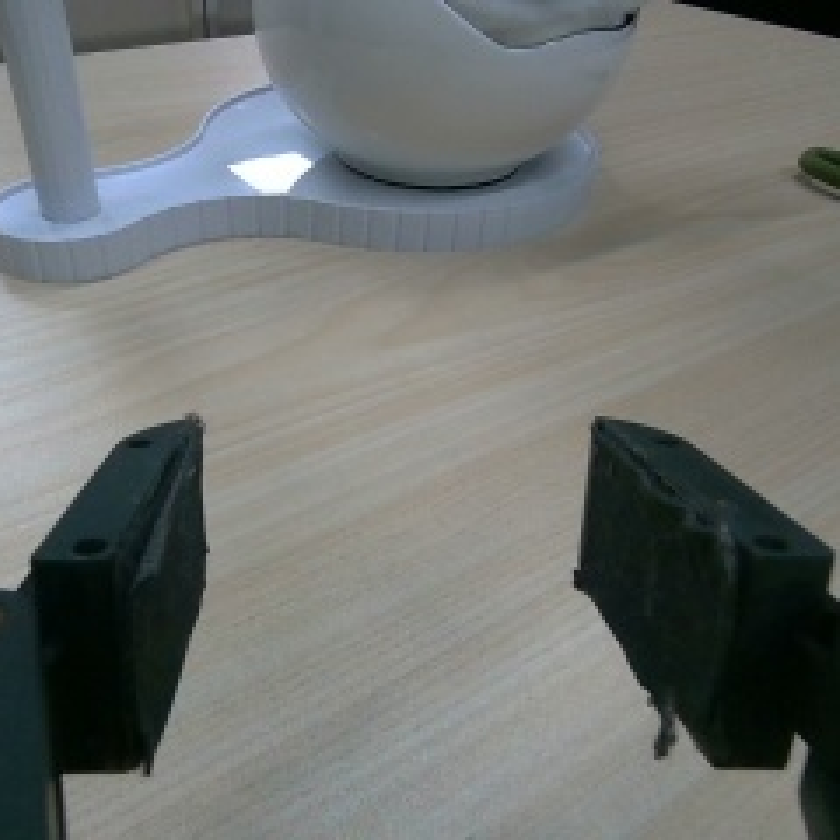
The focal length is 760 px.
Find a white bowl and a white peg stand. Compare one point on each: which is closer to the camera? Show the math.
White bowl: at (435, 106), depth ~ 23.8 cm
White peg stand: at (250, 183), depth ~ 27.8 cm
Comparison: 23.8 < 27.8
Answer: white bowl
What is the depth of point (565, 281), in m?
0.259
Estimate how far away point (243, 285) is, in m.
0.249
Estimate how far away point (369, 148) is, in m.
0.262
